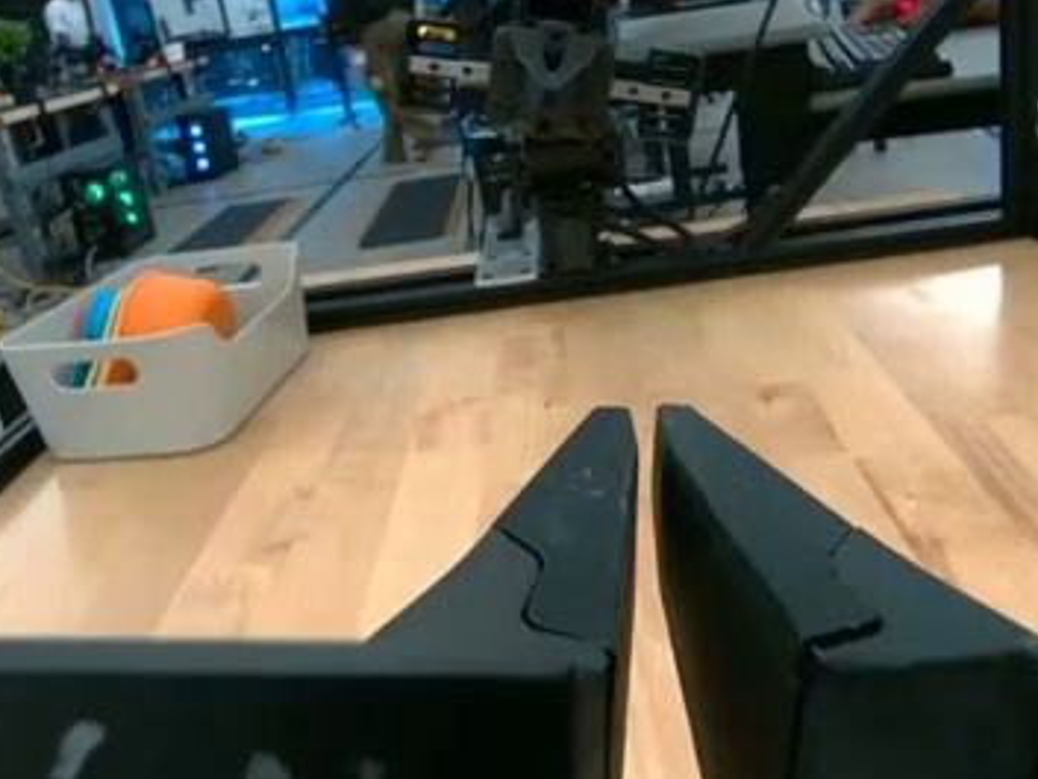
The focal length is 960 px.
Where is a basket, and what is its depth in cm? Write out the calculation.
Pixel: (169, 413)
Edge pixels: (14, 378), (308, 334)
Size in the image = sqrt((308 - 14)^2 + (378 - 334)^2) = 297 px
True size ≈ 19.0 cm
Depth = focal length * true size / size in the image = 960 * 19.0 / 297 = 61.4 cm
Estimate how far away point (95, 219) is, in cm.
455.5
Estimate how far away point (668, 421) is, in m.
0.10
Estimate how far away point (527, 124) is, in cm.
56.4
